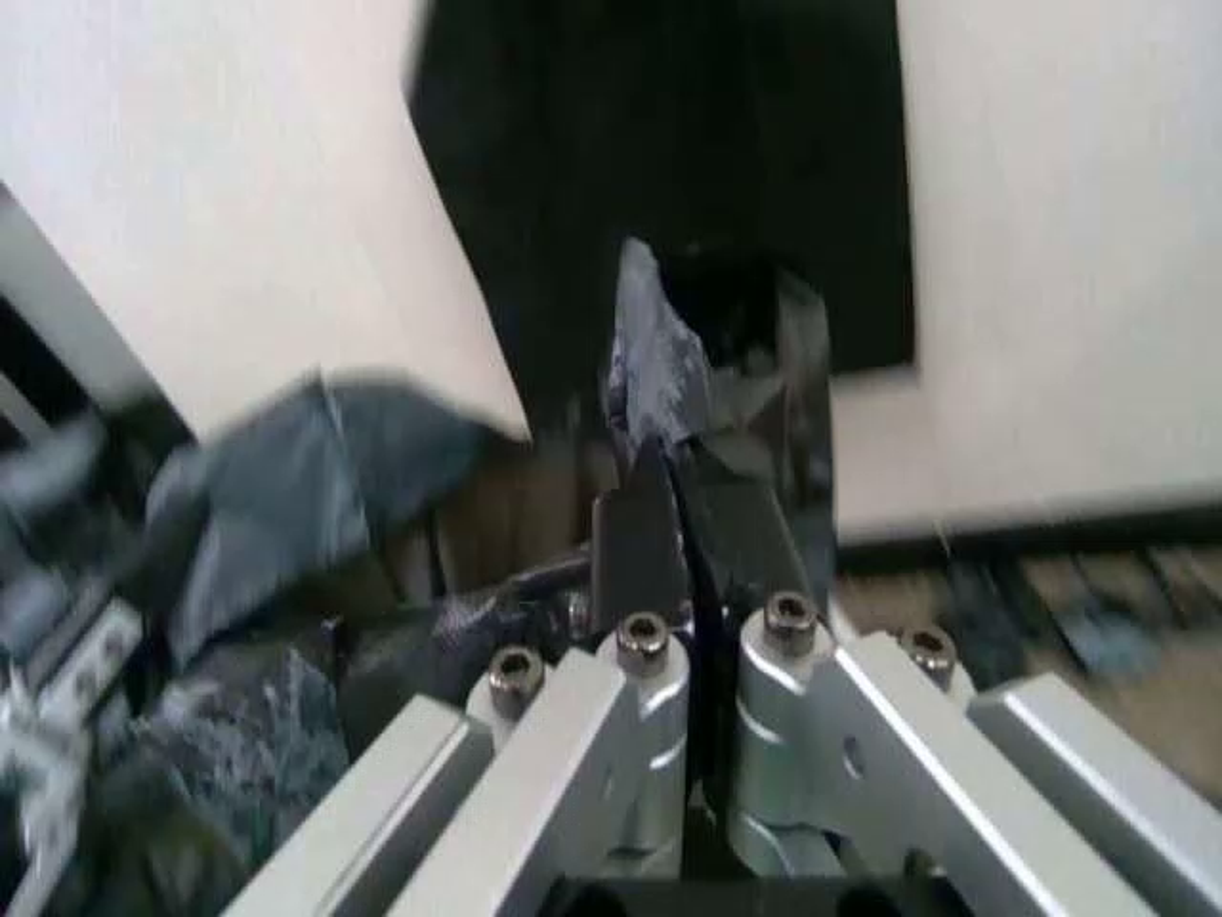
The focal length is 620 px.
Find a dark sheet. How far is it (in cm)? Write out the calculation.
Pixel: (667, 134)
Edge pixels: (449, 214), (907, 192)
Size in pixels = √((907 − 449)² + (214 − 192)²) = 459 px
True size ≈ 31.2 cm
Distance = focal length × true size ÷ size in pixels = 620 × 31.2 ÷ 459 = 42.1 cm
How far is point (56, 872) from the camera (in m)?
0.173
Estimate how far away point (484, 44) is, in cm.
39.5
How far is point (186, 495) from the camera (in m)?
0.211
